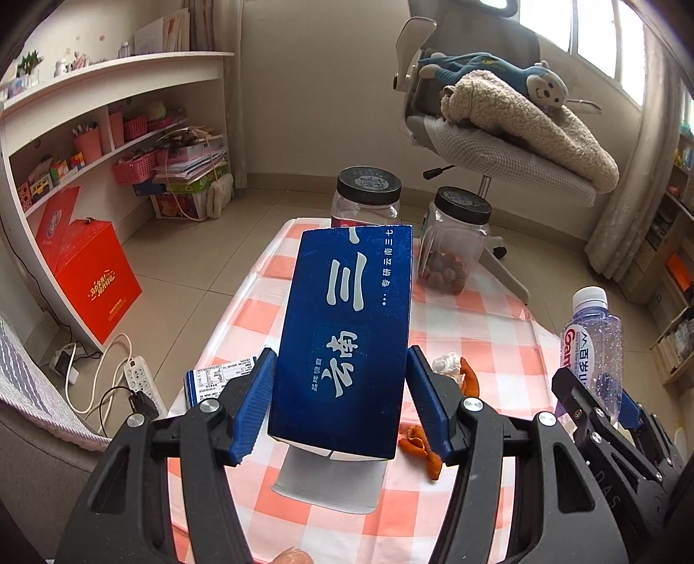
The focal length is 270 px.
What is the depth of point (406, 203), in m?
1.249
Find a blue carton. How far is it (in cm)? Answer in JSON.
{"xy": [336, 404], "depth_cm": 10.1}
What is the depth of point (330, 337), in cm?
11.2
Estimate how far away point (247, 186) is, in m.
1.292
